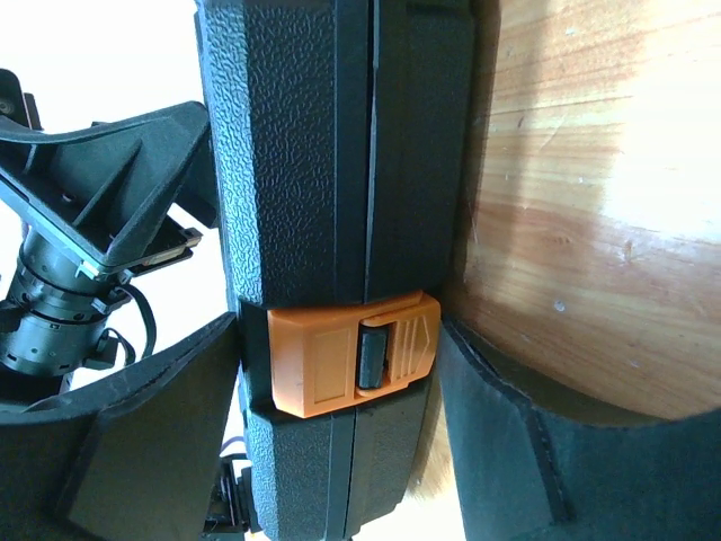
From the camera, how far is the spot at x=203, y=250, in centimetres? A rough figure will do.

66

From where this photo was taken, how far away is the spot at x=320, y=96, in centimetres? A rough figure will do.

10

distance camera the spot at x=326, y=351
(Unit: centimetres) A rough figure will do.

12

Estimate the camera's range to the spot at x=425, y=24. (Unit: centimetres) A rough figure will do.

10

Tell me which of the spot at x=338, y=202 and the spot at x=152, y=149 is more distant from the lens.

spot at x=152, y=149

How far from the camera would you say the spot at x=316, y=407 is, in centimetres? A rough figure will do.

13

